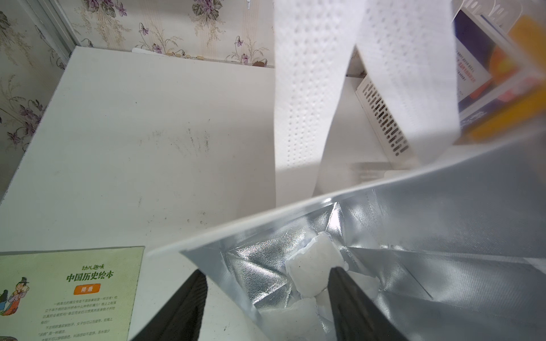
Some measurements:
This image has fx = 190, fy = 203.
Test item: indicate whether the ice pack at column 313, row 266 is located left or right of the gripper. right
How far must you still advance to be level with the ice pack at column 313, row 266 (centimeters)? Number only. 15.0
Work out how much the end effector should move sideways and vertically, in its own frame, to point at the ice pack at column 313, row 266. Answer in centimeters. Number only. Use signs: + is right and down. [7.2, 18.9]
